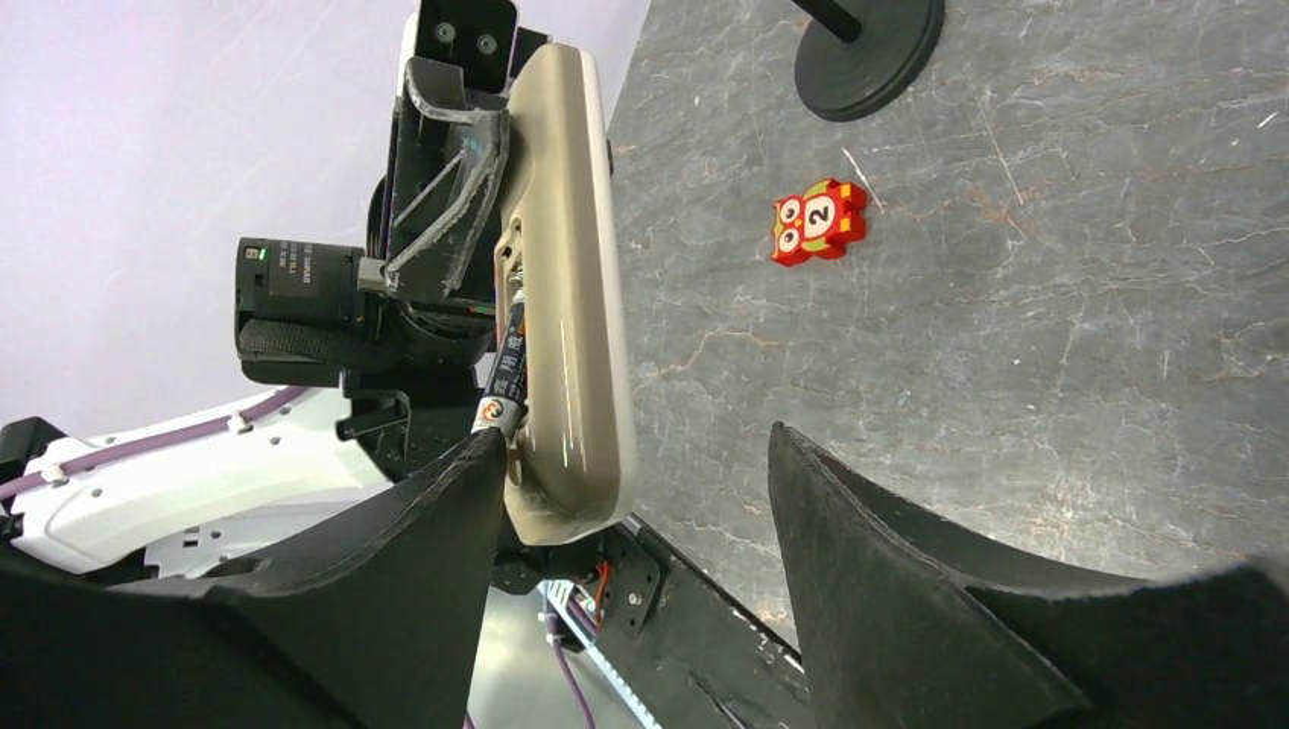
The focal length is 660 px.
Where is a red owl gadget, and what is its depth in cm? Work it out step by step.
Pixel: (821, 224)
Endpoints: (817, 257), (821, 181)
Apparent size = sqrt((821 - 817)^2 + (257 - 181)^2) = 76 px
Real size: about 5.6 cm
Distance = focal length * real size / apparent size = 660 * 5.6 / 76 = 48.6 cm
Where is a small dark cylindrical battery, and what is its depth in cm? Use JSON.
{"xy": [508, 378], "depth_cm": 16.3}
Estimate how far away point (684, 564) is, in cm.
51.9
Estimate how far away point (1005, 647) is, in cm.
5.3
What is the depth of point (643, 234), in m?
0.65
